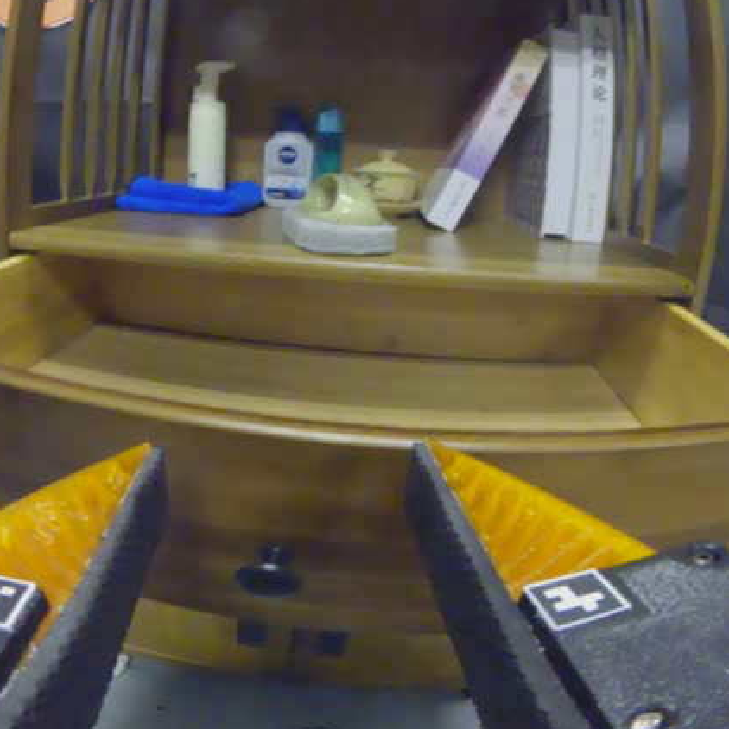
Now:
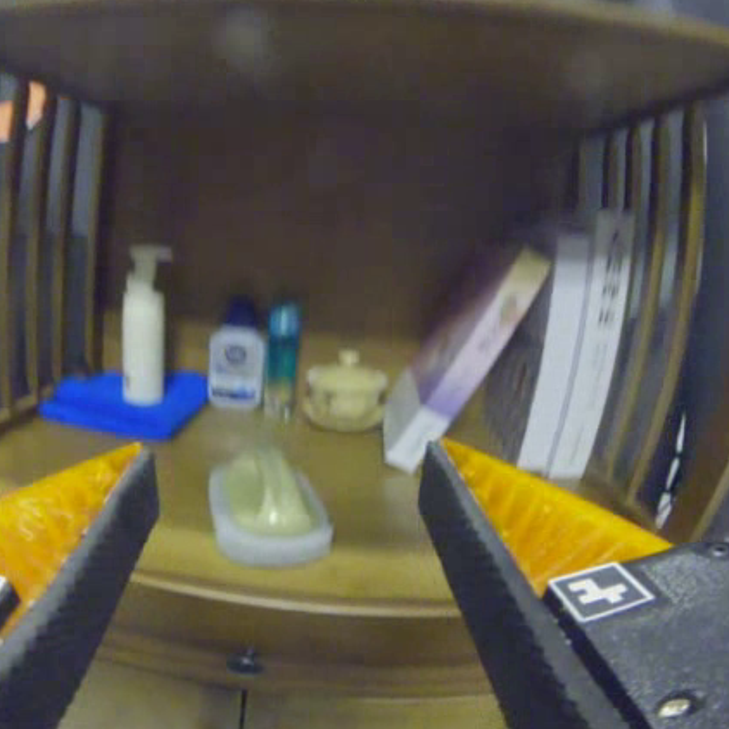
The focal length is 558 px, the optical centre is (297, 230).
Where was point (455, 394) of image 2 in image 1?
[481, 155]
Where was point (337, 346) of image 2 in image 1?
[376, 149]
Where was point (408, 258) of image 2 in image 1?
[431, 77]
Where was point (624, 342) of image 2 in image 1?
[617, 117]
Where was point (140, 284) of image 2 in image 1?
[205, 94]
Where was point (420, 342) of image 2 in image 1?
[447, 144]
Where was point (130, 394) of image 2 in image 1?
[197, 183]
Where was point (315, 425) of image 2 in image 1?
hidden
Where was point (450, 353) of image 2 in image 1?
[472, 127]
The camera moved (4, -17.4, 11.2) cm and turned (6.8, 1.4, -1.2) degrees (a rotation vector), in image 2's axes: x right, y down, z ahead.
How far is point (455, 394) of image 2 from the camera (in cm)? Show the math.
Same point in image 1: (481, 155)
Lens distortion: too large to triangulate
Estimated depth ≈ 42.4 cm
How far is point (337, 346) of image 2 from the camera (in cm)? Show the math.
Same point in image 1: (376, 149)
Lens distortion: too large to triangulate
Estimated depth ≈ 59.9 cm
